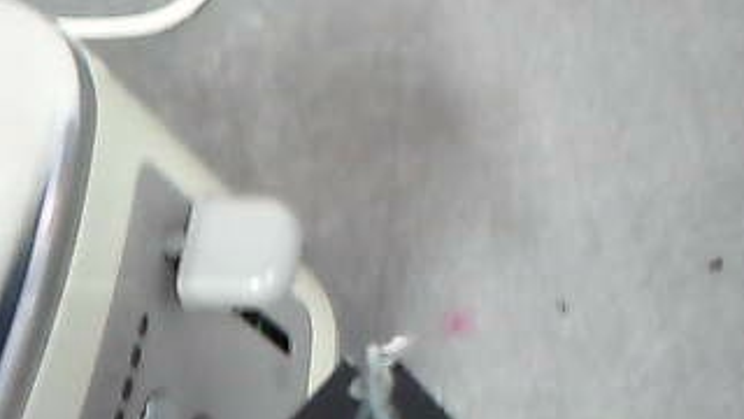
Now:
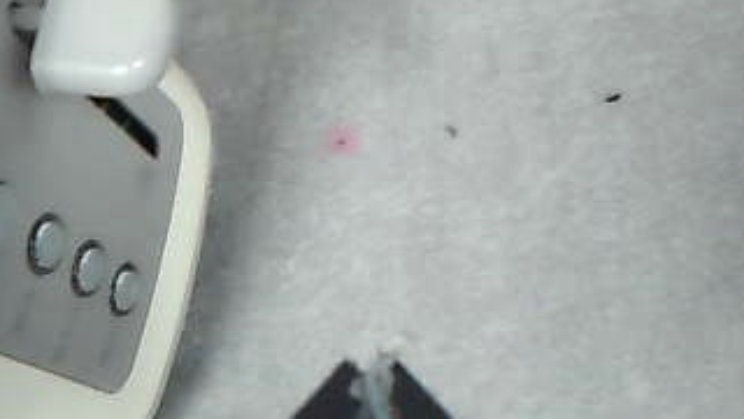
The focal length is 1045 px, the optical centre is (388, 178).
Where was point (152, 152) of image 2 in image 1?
[285, 349]
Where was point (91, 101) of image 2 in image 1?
[231, 311]
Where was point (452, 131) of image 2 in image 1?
[562, 307]
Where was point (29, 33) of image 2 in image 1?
[175, 257]
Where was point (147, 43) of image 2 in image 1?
[276, 256]
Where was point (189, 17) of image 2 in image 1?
[309, 221]
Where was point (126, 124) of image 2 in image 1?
[261, 326]
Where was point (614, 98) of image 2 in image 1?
[717, 265]
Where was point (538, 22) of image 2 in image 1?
[634, 198]
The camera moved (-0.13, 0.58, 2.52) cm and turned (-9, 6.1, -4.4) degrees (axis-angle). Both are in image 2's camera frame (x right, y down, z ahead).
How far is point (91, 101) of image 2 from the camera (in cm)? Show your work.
Same point in image 1: (231, 311)
Lens distortion: small
With the camera's turn undone = (231, 311) rotated by (9, -6.1, 4.4) degrees = (113, 130)
Parallax in y = 130 − 101 = 29 px
Pixels from centre = 130 − 178 = -48 px
Depth = (focal length × move down − pixels from centre × move ahead) / parallax = (1045 × 0.58 − (-48) × 2.52) / 29 = (606.1 − (-120.96)) / 29 = 727.06 / 29 = 25.1 cm
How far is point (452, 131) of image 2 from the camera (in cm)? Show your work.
Same point in image 1: (562, 307)
Lens distortion: small
With the camera's turn undone = (562, 307) rotated by (9, -6.1, 4.4) degrees = (444, 150)
Parallax in y = 150 − 131 = 19 px
Pixels from centre = 150 − 178 = -28 px
Depth = (focal length × move down − pixels from centre × move ahead) / parallax = (1045 × 0.58 − (-28) × 2.52) / 19 = (606.1 − (-70.56)) / 19 = 676.66 / 19 = 35.6 cm
